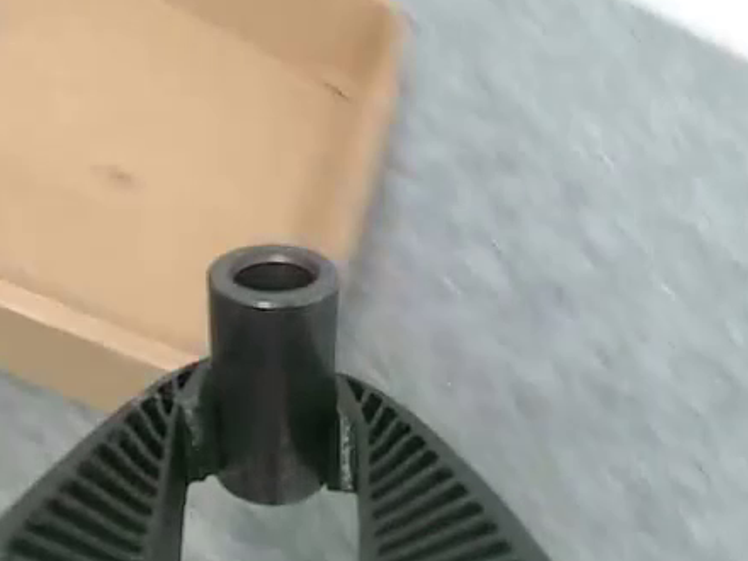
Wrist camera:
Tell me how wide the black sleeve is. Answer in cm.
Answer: I'd put it at 2.3 centimeters.
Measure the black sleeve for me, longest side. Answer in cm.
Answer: 4.2 centimeters end to end.
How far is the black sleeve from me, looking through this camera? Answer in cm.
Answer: Around 11.2 centimeters.
